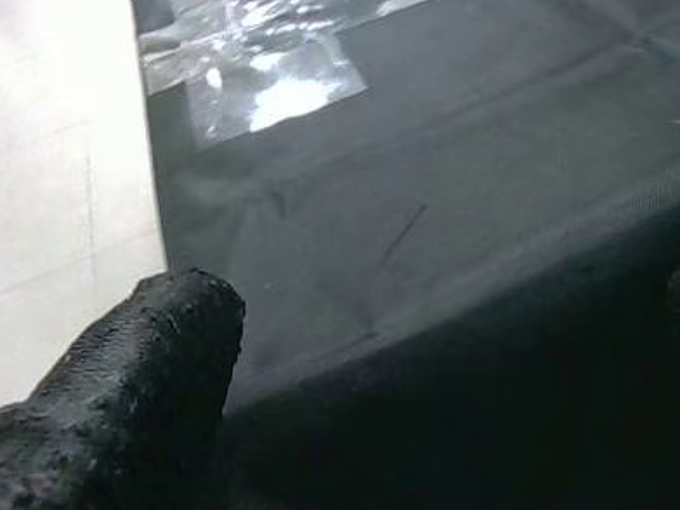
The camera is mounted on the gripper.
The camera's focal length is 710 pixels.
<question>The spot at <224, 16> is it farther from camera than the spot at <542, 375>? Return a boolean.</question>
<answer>true</answer>
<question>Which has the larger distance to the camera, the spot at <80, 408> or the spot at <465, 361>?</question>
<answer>the spot at <465, 361></answer>
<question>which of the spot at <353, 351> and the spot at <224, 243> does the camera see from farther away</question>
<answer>the spot at <224, 243></answer>
